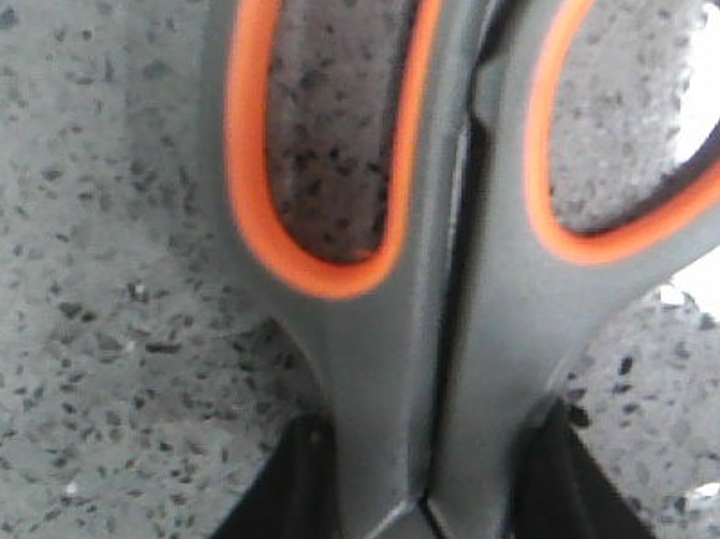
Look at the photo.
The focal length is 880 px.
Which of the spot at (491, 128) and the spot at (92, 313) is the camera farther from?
spot at (92, 313)
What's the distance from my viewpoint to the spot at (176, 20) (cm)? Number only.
12.6
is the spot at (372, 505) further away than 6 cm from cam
yep
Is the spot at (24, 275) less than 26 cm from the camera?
yep
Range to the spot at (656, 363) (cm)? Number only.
12.3
